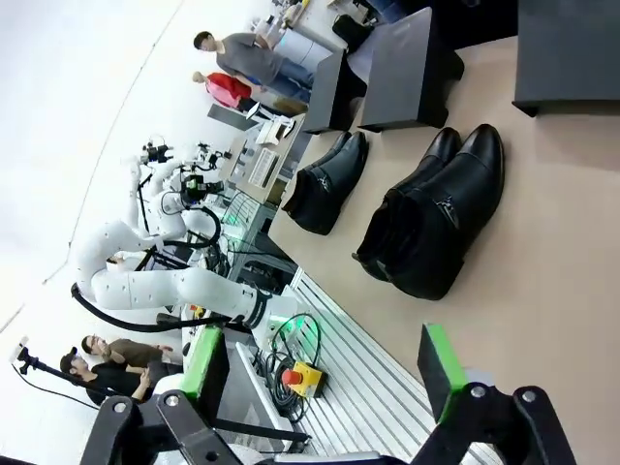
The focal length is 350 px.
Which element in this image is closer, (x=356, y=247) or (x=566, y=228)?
(x=566, y=228)

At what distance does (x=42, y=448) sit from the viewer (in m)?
1.375

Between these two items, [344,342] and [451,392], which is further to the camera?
[344,342]

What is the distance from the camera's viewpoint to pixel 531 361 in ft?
1.019

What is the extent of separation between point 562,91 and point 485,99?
0.213 metres

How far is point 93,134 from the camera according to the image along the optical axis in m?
2.834

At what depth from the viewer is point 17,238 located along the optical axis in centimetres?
277.7

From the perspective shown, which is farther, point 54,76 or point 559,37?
point 54,76

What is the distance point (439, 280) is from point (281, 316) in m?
0.717

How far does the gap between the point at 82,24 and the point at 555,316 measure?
3950 mm

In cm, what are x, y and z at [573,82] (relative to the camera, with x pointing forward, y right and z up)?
(29.6, 30.5, 18.2)

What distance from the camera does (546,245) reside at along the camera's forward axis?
0.345 m

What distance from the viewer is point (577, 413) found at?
0.782 ft

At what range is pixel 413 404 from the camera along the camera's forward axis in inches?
23.06

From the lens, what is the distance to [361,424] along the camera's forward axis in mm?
672

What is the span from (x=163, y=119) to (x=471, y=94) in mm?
3161

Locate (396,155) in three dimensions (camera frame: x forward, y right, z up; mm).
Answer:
(703, 179, 175)

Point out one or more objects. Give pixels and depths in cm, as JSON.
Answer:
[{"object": "metal rail", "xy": [358, 401], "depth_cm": 71.3}]
